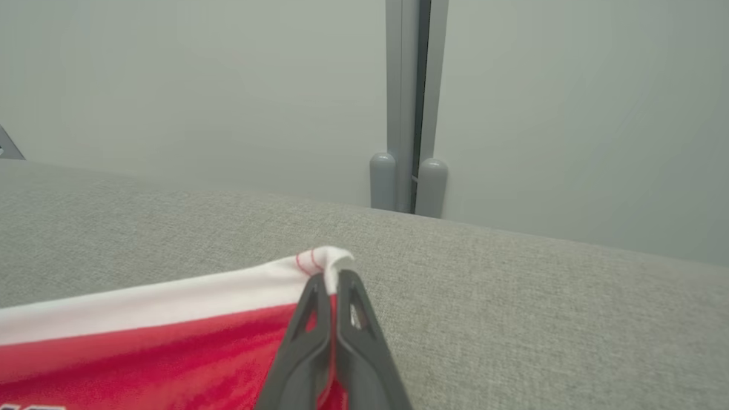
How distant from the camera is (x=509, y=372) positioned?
0.139 meters

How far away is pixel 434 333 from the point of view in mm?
154

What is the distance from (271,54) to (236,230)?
0.372 metres

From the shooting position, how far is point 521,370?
140mm

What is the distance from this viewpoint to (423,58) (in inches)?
18.99

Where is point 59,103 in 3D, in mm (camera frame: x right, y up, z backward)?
(-625, 213, -709)

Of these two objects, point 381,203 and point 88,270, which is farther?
point 381,203

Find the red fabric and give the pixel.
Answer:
[75,398]

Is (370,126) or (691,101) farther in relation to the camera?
(370,126)

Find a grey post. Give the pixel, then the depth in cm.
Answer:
(406, 80), 49.3 cm

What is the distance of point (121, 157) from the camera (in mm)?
749

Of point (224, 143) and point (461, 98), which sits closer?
point (461, 98)

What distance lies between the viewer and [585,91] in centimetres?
43.0

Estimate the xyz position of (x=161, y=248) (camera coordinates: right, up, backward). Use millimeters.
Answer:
(-121, -25, -205)

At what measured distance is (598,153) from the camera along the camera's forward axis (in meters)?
0.462

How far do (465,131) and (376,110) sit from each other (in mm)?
121

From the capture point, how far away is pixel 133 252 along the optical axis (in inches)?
7.94

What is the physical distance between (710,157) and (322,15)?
46.1cm

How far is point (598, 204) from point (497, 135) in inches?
6.17
